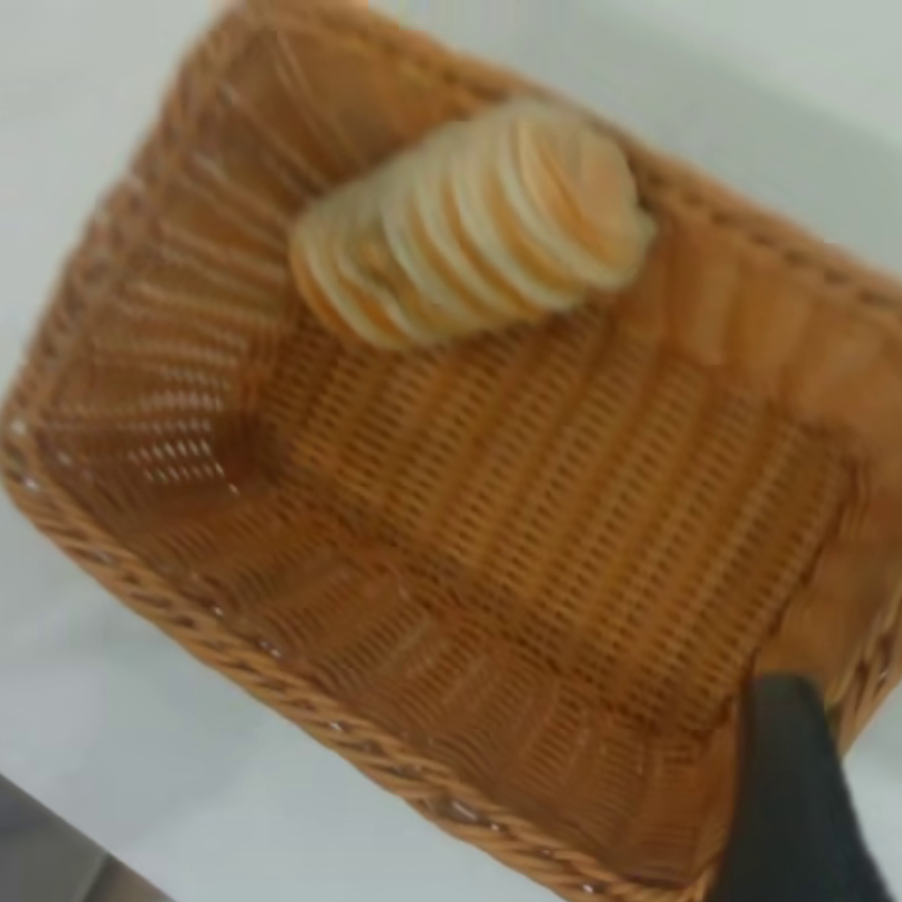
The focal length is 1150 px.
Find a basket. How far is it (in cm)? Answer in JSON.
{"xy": [507, 561], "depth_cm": 42.9}
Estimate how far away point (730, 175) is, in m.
0.426
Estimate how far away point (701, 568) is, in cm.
41.2
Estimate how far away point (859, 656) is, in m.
0.323
